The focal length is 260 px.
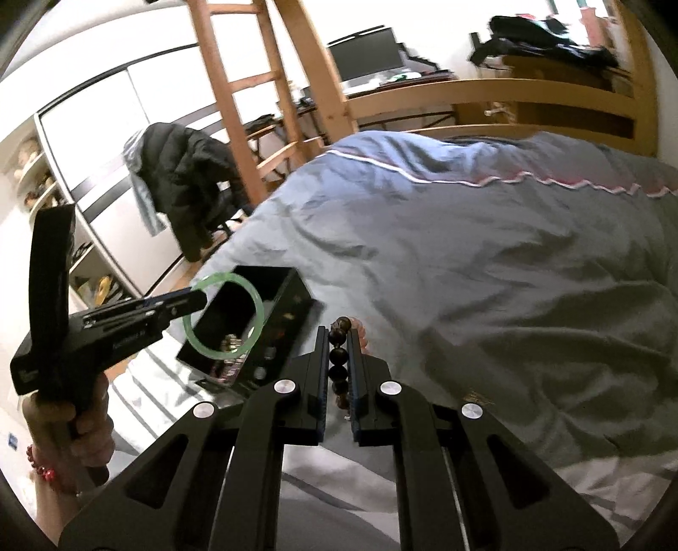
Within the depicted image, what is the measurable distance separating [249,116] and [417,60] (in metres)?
1.67

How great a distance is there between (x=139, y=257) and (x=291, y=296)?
76.97 inches

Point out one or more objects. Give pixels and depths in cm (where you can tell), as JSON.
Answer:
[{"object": "bangle", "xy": [259, 310]}, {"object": "box", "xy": [288, 305], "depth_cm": 32.3}, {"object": "dark bead bracelet", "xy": [338, 354]}]

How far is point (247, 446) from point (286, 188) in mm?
509

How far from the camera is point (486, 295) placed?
260mm

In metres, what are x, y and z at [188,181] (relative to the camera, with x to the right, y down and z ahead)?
(-0.770, -0.472, 1.127)

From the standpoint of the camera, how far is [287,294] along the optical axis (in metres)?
0.32

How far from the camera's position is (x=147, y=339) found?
0.407 ft

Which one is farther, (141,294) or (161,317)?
(141,294)

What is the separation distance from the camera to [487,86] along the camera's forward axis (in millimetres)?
492

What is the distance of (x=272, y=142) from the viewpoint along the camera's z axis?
2.23 meters

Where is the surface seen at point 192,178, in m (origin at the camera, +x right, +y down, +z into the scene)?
(-0.740, -0.481, 1.116)

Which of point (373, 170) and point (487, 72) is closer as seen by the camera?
point (373, 170)

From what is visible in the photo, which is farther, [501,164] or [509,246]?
[501,164]

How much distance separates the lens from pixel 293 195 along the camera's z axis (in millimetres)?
482

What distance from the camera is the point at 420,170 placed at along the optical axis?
0.50 metres

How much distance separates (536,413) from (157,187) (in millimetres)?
1619

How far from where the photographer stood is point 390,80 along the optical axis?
1.24 metres
